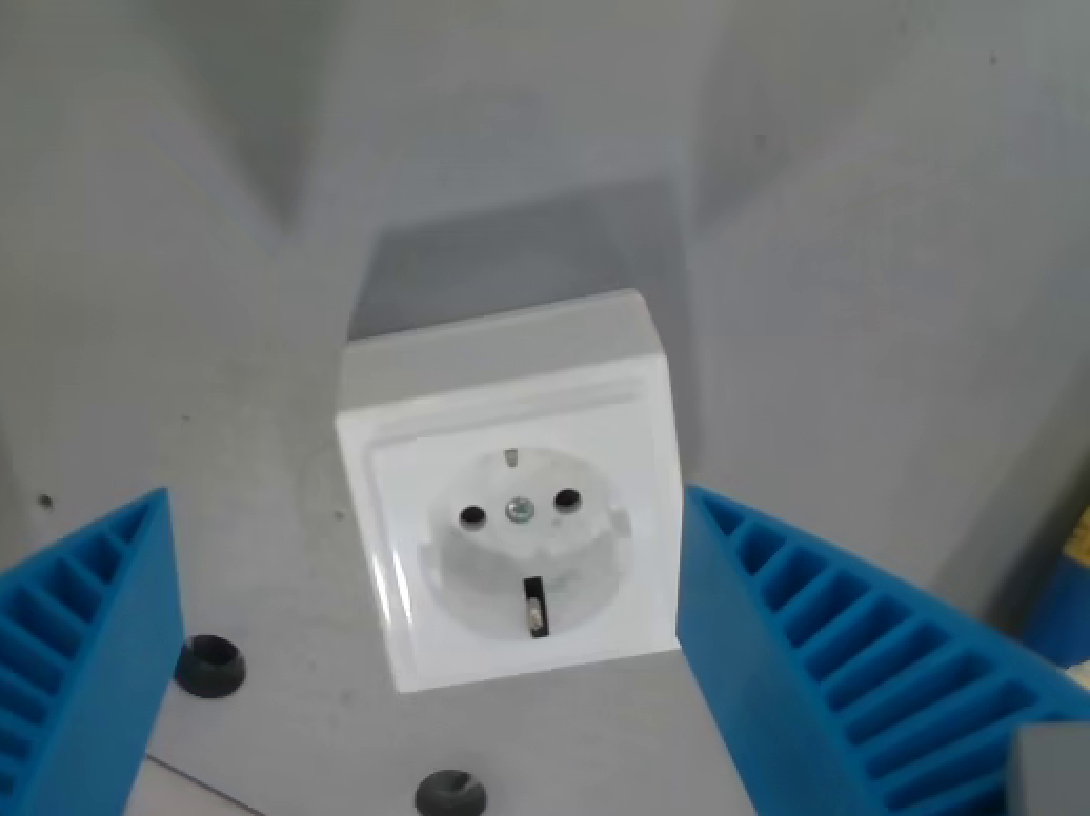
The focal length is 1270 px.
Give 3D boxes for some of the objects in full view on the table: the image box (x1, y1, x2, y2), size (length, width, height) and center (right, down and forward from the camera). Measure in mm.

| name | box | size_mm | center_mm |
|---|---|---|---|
| white power socket | [337, 292, 682, 692] | [60, 60, 52] | [-7, 15, 260] |

